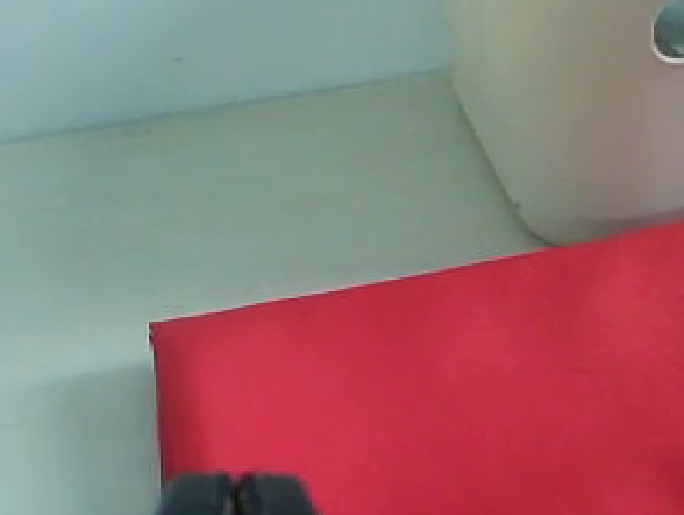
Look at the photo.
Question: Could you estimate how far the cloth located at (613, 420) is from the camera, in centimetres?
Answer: 38.7

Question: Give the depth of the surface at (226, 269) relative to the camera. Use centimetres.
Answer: 51.1

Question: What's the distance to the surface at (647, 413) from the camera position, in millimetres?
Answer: 389

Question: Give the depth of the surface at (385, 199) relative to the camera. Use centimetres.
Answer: 55.1

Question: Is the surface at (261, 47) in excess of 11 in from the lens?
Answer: Yes

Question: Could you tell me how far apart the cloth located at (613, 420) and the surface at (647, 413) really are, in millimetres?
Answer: 12

